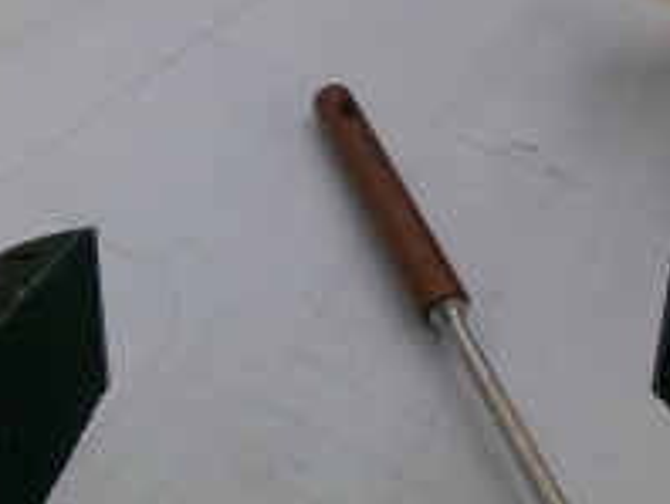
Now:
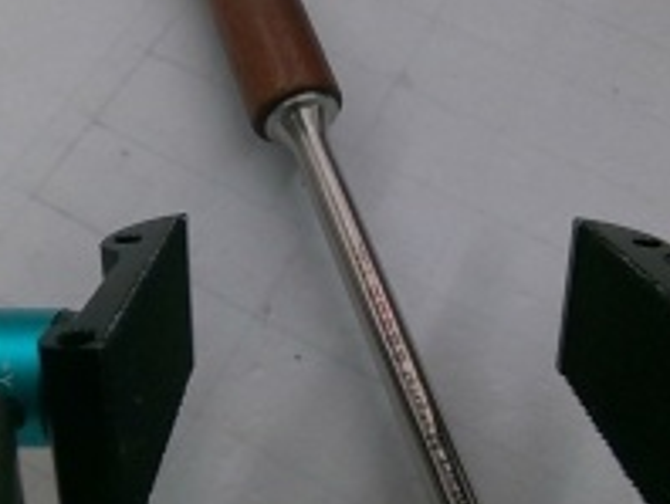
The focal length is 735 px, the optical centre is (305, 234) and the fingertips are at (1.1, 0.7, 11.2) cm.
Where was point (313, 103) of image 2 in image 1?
[455, 303]
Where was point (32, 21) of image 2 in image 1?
[276, 255]
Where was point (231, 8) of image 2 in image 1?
[404, 251]
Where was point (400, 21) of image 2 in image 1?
[491, 262]
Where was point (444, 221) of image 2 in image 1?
[531, 375]
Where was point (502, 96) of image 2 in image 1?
[557, 307]
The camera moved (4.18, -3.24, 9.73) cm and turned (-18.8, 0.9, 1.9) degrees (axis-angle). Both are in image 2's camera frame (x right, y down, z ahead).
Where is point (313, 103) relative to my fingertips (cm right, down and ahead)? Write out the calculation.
Same point in image 1: (455, 303)
Lens distortion: small
Corrected for the turn = (455, 303) rotated by (18.8, -0.9, -1.9) degrees = (445, 54)
Shift in x = 445 - 313 = 132 px
Pixels from centre = 445 - 305 = 140 px
Depth = (focal length × move right - pixels from centre × move ahead) / shift = (735 × 4.18 - 140 × 9.73) / 132 = (3072.3 - 1362.2) / 132 = 1710.1 / 132 = 13.0 cm
Right of the camera = (x - centre x) × depth / focal length = (313 - 305) × 13.0 / 735 = 0.1 cm
Down from the camera = (y - centre y) × depth / focal length = (103 - 234) × 13.0 / 735 = -2.3 cm
Offset = (right, down, depth) - fingertips = (0.1, -2.3, 13.0) - (1.1, 0.7, 11.2) = (-1.0, -3.0, 1.8) cm
Between the fingers? no
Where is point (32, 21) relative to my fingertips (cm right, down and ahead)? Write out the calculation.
Same point in image 1: (276, 255)
Lens distortion: small
Corrected for the turn = (276, 255) rotated by (18.8, -0.9, -1.9) degrees = (259, 8)
Shift in x = 259 - 32 = 227 px
Pixels from centre = 259 - 305 = -46 px
Depth = (focal length × move right - pixels from centre × move ahead) / shift = (735 × 4.18 - (-46) × 9.73) / 227 = (3072.3 - (-447.58)) / 227 = 3519.88 / 227 = 15.5 cm
Right of the camera = (x - centre x) × depth / focal length = (32 - 305) × 15.5 / 735 = -5.8 cm
Down from the camera = (y - centre y) × depth / focal length = (21 - 234) × 15.5 / 735 = -4.5 cm
Offset = (right, down, depth) - fingertips = (-5.8, -4.5, 15.5) - (1.1, 0.7, 11.2) = (-6.9, -5.2, 4.3) cm
Between the fingers? no
